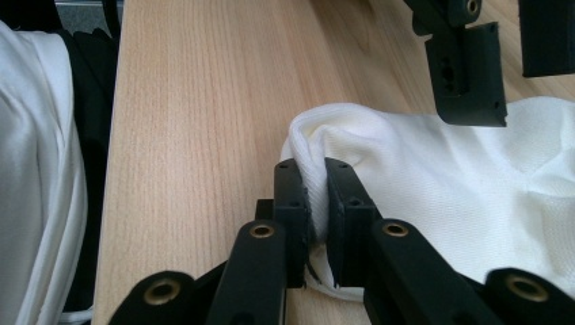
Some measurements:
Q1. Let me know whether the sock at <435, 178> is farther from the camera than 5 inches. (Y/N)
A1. N

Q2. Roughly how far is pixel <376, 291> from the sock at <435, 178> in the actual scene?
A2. 2.2 inches

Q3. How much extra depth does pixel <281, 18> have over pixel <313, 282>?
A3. 3.2 inches

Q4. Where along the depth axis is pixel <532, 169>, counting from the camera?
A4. 4.5 inches

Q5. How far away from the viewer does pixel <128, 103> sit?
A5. 5.0 inches

